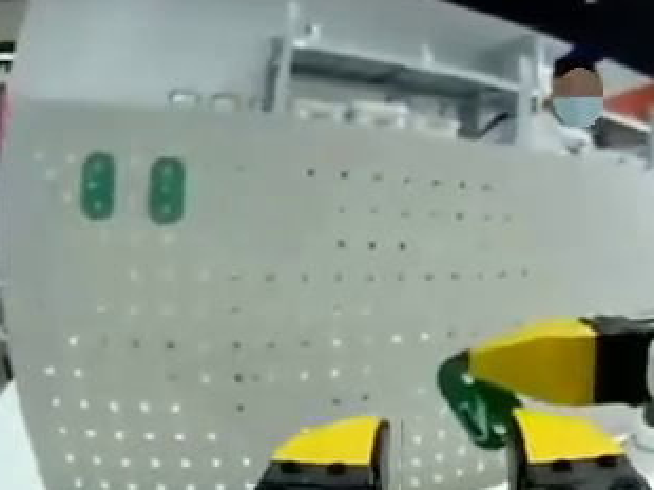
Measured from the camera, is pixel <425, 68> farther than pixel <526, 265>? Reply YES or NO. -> YES
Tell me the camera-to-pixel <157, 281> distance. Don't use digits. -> thirty-one centimetres
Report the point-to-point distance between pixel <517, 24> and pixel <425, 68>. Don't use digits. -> one hundred forty-three centimetres
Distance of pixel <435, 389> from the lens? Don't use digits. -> thirty-eight centimetres
